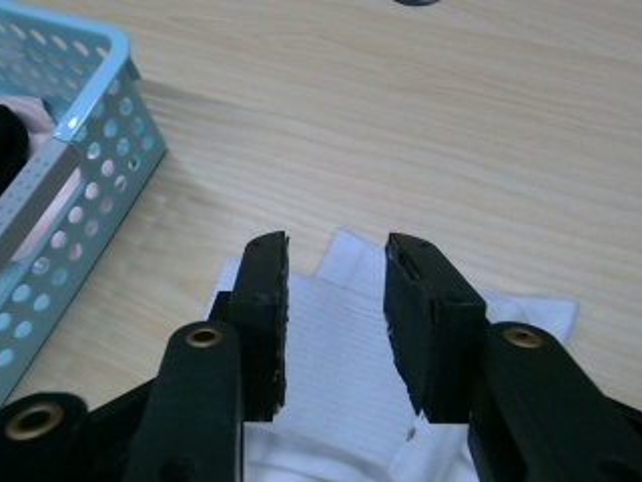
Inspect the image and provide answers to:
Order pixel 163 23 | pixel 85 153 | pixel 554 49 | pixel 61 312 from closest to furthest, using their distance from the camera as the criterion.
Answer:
pixel 85 153
pixel 61 312
pixel 554 49
pixel 163 23

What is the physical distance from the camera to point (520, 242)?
0.778 feet

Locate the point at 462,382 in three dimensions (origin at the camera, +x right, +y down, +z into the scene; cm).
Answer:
(2.4, 2.4, 7.6)

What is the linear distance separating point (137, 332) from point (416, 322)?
189 mm

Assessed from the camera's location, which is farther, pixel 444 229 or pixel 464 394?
pixel 444 229

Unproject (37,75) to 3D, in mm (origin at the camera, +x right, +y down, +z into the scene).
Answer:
(-179, -104, 263)

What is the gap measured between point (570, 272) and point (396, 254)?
6.86 inches

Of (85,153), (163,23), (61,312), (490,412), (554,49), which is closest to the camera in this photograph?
(490,412)

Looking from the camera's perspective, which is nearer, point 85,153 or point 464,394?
point 464,394

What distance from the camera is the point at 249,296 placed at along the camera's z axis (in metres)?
0.076

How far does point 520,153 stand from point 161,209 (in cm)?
21.5

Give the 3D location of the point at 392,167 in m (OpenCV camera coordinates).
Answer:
(0.042, -0.043, 0.261)

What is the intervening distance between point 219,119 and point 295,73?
62 millimetres

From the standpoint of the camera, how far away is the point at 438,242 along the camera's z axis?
24.0 centimetres

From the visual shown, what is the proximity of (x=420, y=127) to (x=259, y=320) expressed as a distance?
0.226 meters

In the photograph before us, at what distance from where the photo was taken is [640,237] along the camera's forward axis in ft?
0.770

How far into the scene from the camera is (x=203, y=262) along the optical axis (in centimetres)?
24.2

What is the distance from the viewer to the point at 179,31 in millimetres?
322

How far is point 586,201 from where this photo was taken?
9.65 inches

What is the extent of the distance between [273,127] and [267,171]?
0.110ft

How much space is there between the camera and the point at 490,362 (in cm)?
6.7

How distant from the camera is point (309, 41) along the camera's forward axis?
12.16 inches

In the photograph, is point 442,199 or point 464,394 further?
point 442,199
